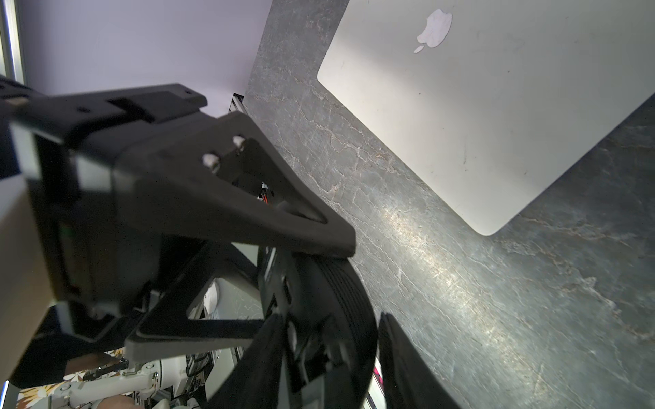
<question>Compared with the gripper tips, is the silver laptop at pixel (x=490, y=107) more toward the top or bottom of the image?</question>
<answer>top</answer>
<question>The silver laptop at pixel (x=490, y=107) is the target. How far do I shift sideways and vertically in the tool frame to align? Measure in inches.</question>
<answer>4.9 inches to the right, 2.7 inches up</answer>
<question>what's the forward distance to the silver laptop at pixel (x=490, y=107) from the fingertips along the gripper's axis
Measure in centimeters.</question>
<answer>approximately 13.0 centimeters</answer>
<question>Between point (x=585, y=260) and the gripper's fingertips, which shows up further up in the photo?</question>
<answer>point (x=585, y=260)</answer>
